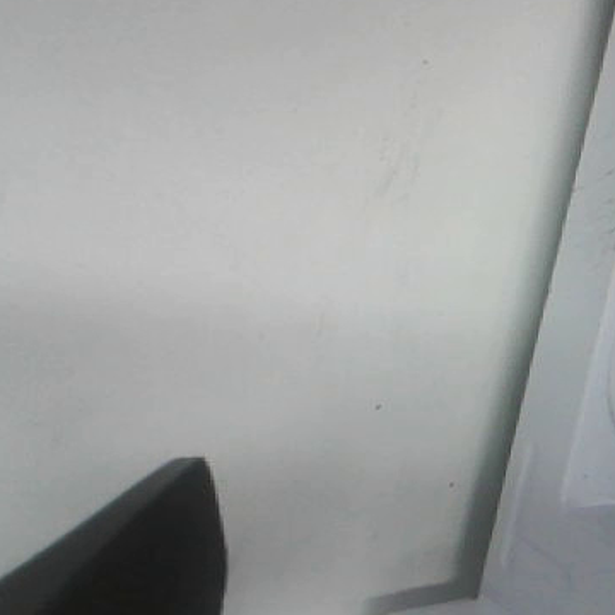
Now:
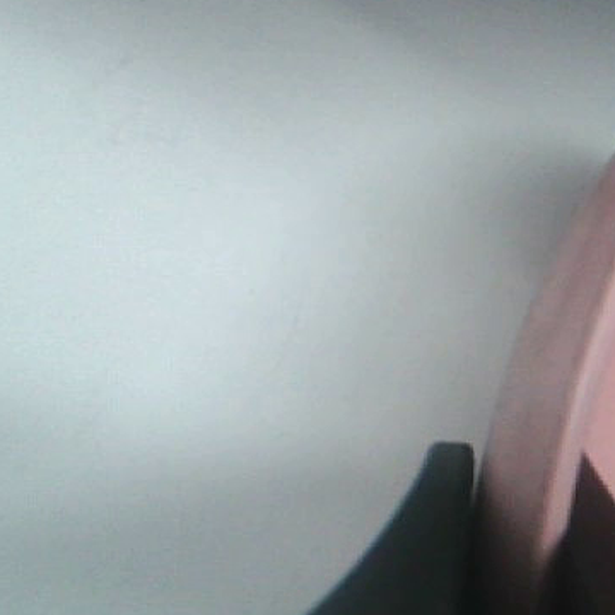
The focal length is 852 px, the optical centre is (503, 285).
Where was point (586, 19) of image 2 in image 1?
out of view
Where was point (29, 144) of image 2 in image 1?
out of view
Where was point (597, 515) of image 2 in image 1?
on the gripper
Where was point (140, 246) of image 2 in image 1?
out of view
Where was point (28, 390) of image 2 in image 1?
out of view
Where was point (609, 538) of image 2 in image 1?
on the gripper
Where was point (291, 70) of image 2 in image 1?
out of view
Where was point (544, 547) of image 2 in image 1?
moved
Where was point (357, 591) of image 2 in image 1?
on the gripper
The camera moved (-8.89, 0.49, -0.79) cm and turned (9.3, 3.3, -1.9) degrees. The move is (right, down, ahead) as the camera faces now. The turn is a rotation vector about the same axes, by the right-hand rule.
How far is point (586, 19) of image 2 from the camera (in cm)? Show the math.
Match in image 1: out of view, so can't triangulate
Estimated depth: about 25.2 cm
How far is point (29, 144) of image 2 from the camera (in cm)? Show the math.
Match in image 1: out of view, so can't triangulate
Estimated depth: about 16.8 cm
